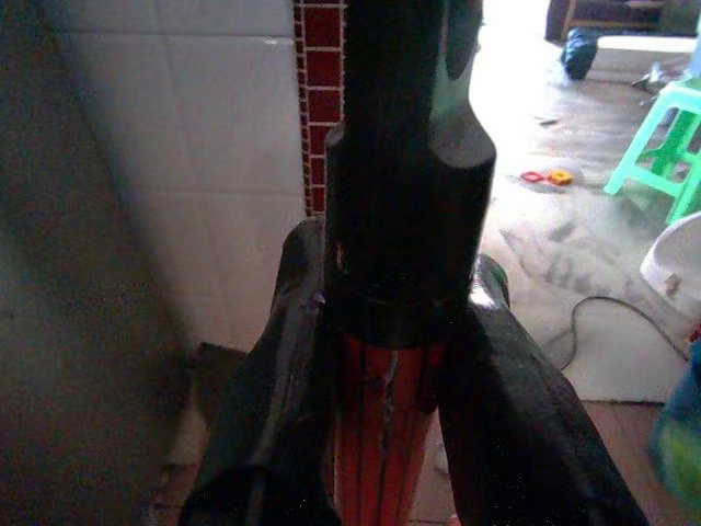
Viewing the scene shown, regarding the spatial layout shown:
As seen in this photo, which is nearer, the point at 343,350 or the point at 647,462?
the point at 343,350

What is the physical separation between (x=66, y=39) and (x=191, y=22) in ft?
0.597

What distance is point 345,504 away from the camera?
0.334 feet

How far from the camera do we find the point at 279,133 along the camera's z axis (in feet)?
2.212

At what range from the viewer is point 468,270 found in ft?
0.219

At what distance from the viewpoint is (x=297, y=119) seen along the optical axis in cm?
65.9

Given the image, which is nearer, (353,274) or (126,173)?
(353,274)

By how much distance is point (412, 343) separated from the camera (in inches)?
2.72

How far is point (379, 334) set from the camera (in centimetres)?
6.8

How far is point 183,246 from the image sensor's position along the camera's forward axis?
2.748 ft

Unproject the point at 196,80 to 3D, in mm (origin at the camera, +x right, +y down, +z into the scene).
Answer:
(-224, -252, 632)

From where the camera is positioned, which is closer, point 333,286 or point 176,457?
point 333,286

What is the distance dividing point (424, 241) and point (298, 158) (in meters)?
0.665

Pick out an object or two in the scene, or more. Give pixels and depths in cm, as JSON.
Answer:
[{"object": "handle", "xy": [383, 439], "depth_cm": 8.3}]

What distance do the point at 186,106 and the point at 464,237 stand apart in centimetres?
68.9

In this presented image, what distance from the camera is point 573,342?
115.6 cm

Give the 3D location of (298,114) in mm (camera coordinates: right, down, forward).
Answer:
(-83, -210, 654)

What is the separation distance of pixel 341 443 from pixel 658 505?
106.0 centimetres
